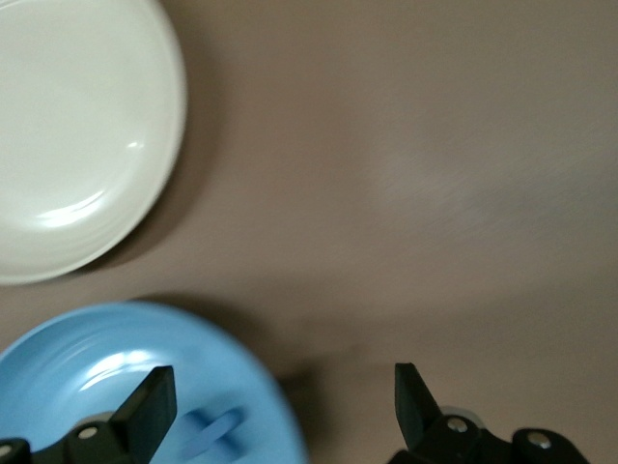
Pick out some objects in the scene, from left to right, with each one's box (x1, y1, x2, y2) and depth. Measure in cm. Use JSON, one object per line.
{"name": "white plate", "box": [0, 0, 185, 283], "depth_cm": 23.5}
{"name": "blue plate", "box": [0, 302, 308, 464], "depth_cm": 22.1}

